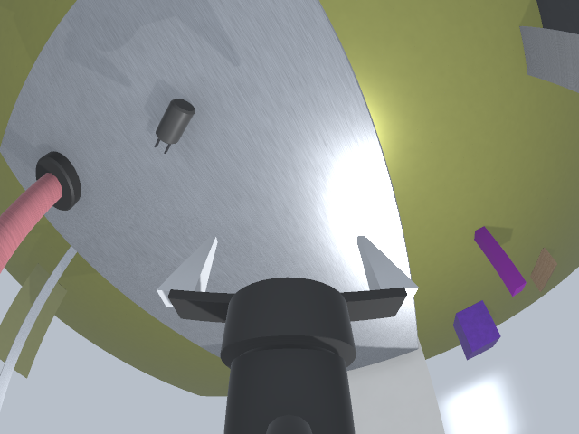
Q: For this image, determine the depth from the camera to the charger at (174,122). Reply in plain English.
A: Approximately 18.9 cm.
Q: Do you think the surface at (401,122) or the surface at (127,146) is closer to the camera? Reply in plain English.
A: The surface at (127,146) is closest.
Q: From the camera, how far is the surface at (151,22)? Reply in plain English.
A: 14.9 cm.
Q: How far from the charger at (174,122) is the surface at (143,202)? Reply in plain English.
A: Close to 13.3 cm.
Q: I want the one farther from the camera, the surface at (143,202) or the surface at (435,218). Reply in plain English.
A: The farther one is the surface at (435,218).
